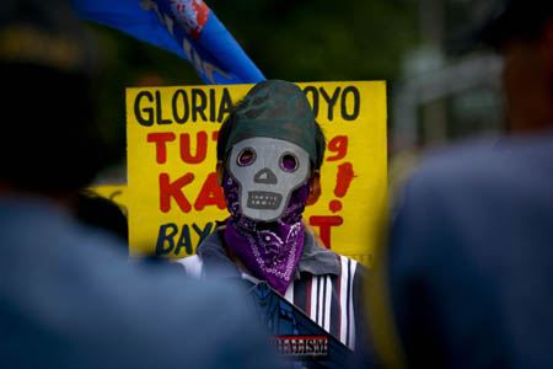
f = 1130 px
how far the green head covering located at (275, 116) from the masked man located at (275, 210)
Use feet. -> Approx. 0.6 feet.
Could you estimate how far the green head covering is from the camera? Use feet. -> Approx. 7.4 feet.
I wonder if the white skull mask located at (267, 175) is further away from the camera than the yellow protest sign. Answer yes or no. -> No.
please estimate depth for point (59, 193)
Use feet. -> Approx. 4.5 feet.
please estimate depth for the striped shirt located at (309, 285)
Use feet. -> Approx. 7.2 feet.
